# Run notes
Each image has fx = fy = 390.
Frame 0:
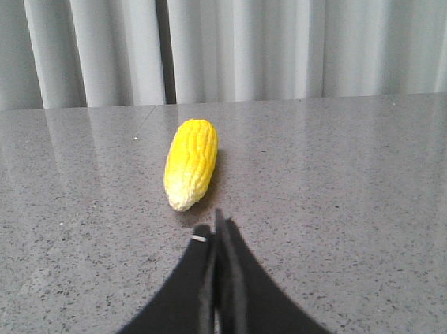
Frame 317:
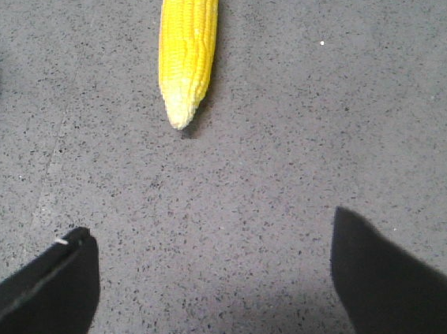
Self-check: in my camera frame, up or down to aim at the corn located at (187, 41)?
Up

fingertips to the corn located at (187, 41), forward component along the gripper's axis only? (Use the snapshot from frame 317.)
22.6 cm

